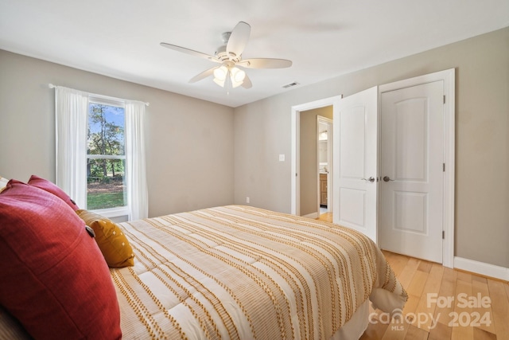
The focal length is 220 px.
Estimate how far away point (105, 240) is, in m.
1.05
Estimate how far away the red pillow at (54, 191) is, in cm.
120.2
